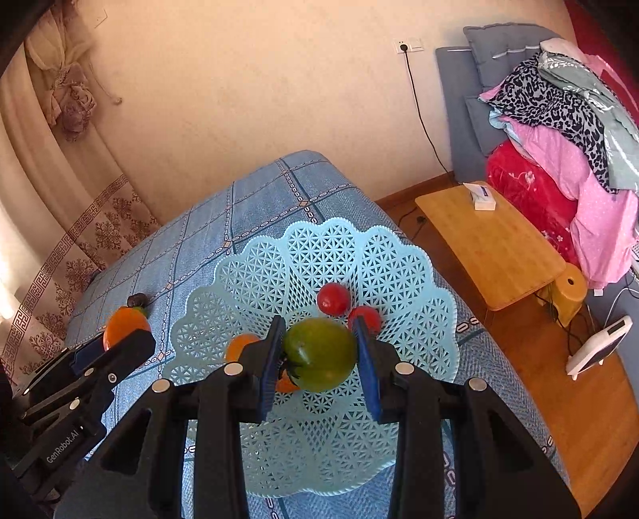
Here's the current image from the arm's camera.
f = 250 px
between the basket at x=320, y=256 and the low wooden table at x=491, y=244 which is further from camera
A) the basket B) the low wooden table
Answer: B)
between the spot at pixel x=419, y=349 and the spot at pixel x=158, y=222 which is further from camera
A) the spot at pixel x=158, y=222 B) the spot at pixel x=419, y=349
Answer: A)
between the spot at pixel x=357, y=407 and the green tomato at x=320, y=353 which is further from camera
A) the green tomato at x=320, y=353 B) the spot at pixel x=357, y=407
Answer: B)
between the spot at pixel x=377, y=210 and the spot at pixel x=205, y=131 which is further from camera
A) the spot at pixel x=377, y=210 B) the spot at pixel x=205, y=131
Answer: B)
between the spot at pixel x=465, y=164 and the spot at pixel x=266, y=456 which is further from camera
A) the spot at pixel x=465, y=164 B) the spot at pixel x=266, y=456
Answer: A)
what is distance between the green tomato at x=320, y=353 and the basket at x=320, y=256
A) 9.4 inches B) 5.5 inches
Answer: B)
Estimate the true distance between the low wooden table at x=491, y=244 and the spot at pixel x=377, y=210.
A) 14.7 inches B) 25.6 inches
Answer: B)
